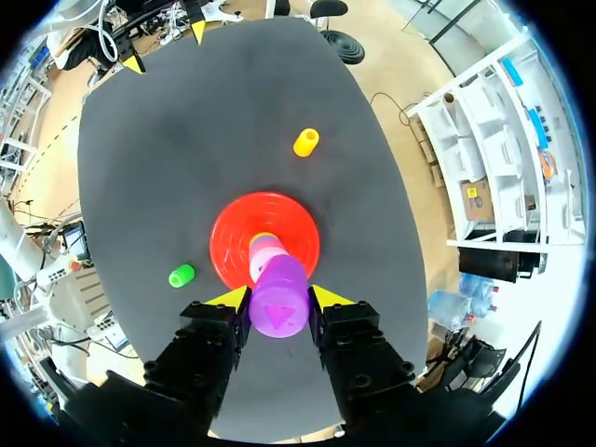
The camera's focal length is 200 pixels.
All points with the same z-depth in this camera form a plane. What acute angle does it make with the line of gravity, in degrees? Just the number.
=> 80
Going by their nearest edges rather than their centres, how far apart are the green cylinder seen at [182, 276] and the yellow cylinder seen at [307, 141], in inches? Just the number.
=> 9.9
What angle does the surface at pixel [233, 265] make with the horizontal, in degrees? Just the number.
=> 1
